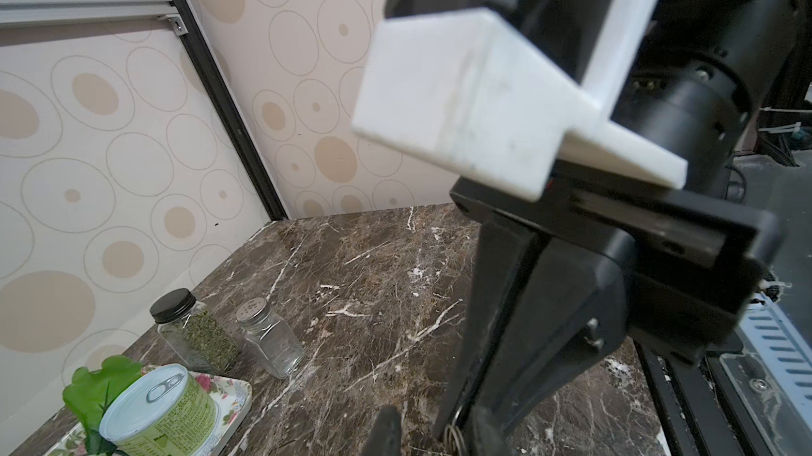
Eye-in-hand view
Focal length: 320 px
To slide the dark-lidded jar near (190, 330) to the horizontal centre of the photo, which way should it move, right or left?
right

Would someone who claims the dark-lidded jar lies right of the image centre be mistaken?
yes

